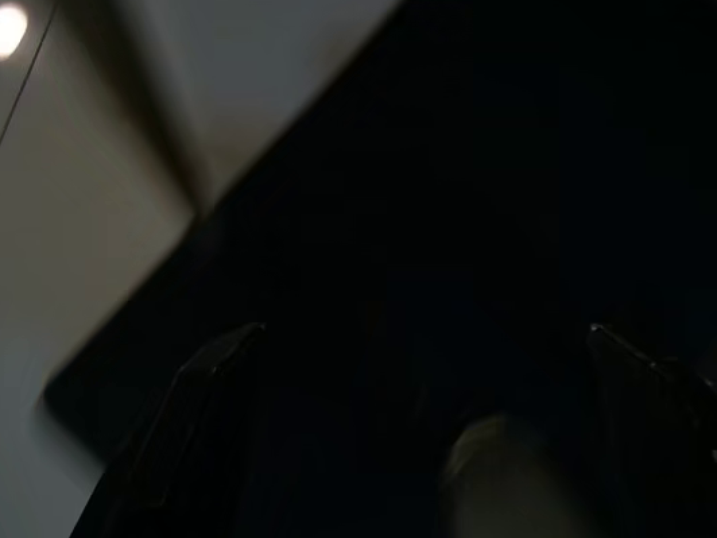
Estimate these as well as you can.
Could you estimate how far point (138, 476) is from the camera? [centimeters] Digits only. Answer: 6.9
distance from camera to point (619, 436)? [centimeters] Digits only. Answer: 9.6
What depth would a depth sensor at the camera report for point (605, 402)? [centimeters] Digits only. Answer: 10.2
